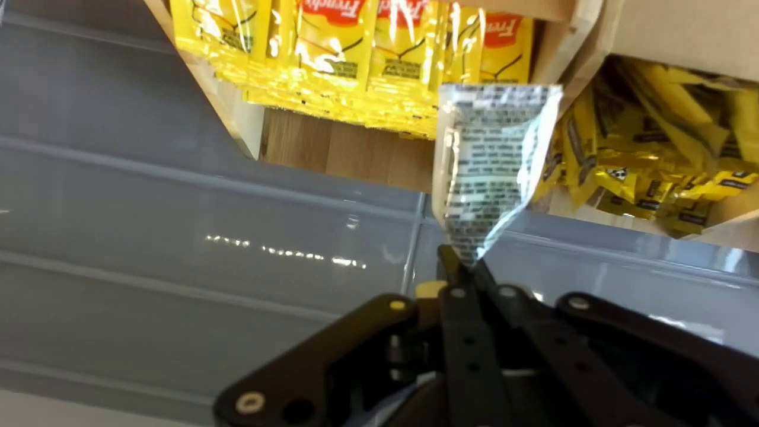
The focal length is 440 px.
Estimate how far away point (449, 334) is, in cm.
9.9
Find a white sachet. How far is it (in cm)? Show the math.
Pixel: (492, 160)
Endpoints: (433, 170), (540, 177)
Size in pixels = √((540 − 433)² + (177 − 170)²) = 107 px
Real size ≈ 3.2 cm
Distance from the camera = focal length × real size ÷ size in pixels = 440 × 3.2 ÷ 107 = 13.2 cm
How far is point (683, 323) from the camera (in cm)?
40.1
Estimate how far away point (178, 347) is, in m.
0.40
